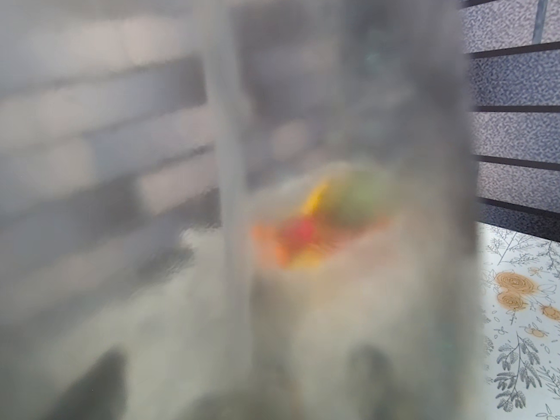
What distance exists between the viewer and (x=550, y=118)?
0.544 meters

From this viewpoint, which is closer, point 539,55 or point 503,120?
point 539,55

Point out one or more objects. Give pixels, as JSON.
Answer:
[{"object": "held bottle", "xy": [43, 161]}]

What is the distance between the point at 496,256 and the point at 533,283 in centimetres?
6.1

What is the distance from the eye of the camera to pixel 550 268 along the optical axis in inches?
19.43

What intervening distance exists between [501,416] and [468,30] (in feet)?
1.861

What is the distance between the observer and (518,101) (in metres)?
0.563

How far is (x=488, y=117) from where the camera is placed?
1.976 feet

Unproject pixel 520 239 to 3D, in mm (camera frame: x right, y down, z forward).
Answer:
(397, 43, 557)

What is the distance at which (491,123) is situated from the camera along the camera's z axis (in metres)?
0.603

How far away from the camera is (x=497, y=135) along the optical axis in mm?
603

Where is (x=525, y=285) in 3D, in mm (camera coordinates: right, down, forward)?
(340, 97, 472)

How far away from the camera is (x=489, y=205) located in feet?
2.158

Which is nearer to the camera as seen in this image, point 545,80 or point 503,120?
point 545,80

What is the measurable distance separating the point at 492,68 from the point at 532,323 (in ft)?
1.328

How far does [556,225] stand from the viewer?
59.5 centimetres

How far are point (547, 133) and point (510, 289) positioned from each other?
27.2 cm
